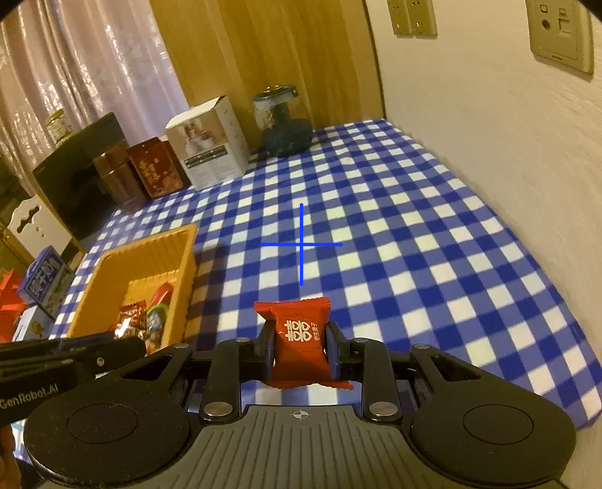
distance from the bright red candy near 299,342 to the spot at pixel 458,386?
roughly 0.077 m

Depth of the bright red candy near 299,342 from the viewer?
roughly 0.125 m

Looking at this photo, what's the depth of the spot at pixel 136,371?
roughly 0.068 m

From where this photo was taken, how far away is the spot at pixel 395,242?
roughly 0.363 m

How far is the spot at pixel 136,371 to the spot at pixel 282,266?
roughly 0.319 m

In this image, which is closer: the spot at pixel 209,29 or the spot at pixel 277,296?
the spot at pixel 277,296

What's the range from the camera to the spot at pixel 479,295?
roughly 0.272 m

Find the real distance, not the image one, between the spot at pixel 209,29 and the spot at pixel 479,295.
roughly 0.757 m

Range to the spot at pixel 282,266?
roughly 0.386 m

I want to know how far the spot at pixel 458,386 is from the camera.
roughly 0.061 m

